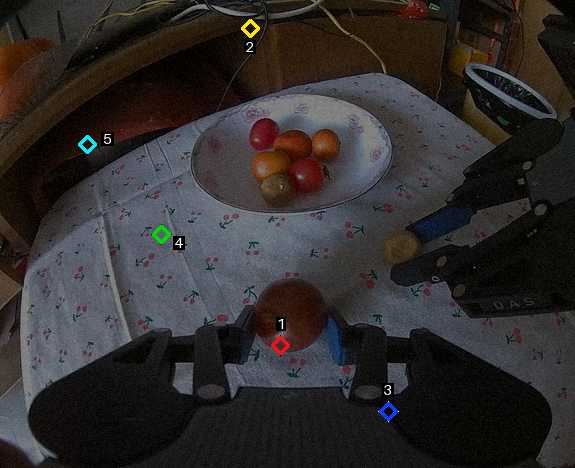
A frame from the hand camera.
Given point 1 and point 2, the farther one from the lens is point 2.
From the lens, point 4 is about 9 inches away.
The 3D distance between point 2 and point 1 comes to 16 inches.
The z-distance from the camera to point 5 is 10 inches.
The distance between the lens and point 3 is 2 inches.
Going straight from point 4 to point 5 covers 8 inches.
